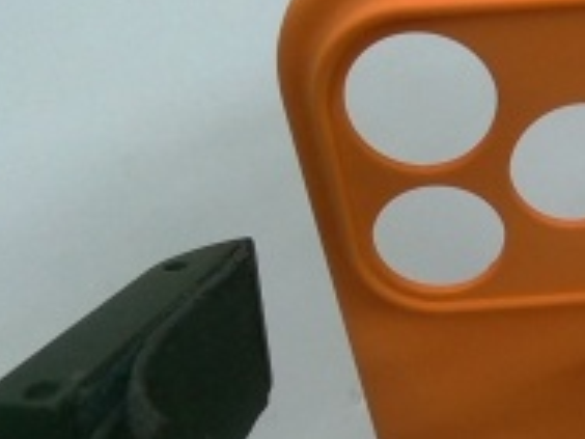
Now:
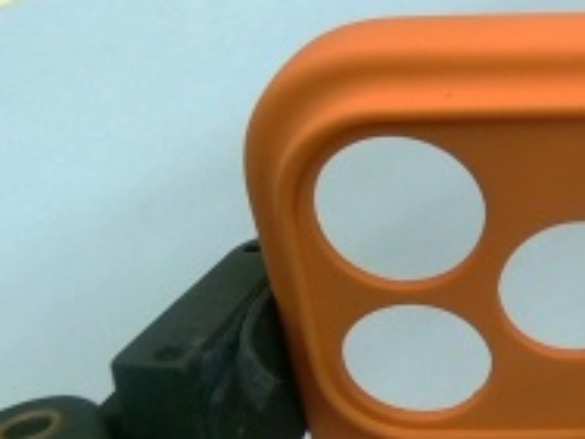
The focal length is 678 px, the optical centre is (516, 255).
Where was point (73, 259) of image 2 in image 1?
[47, 213]
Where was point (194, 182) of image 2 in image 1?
[182, 135]
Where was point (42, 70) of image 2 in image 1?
[18, 9]
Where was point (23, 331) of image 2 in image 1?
out of view
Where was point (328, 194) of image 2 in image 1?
hidden
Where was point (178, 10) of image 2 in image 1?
out of view
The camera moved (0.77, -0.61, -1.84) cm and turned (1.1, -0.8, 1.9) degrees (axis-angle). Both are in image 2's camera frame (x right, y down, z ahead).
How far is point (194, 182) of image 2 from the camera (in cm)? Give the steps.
Same point in image 1: (182, 135)
Lens distortion: small
Without the rotation = (182, 135) rotated by (-1.1, 0.8, -1.9) degrees = (191, 160)
Shift in y = 160 - 182 = -22 px
Pixels from centre = 160 - 255 = -95 px
Depth = (focal length * move down - pixels from centre * move ahead) / shift = (678 * (-0.61) - (-95) * (-1.84)) / (-22) = (-413.58 - 174.8) / (-22) = -588.38 / (-22) = 26.7 cm
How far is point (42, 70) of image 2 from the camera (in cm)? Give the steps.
Same point in image 1: (18, 9)
Lens distortion: too large to triangulate
Estimated depth ~ 28.5 cm
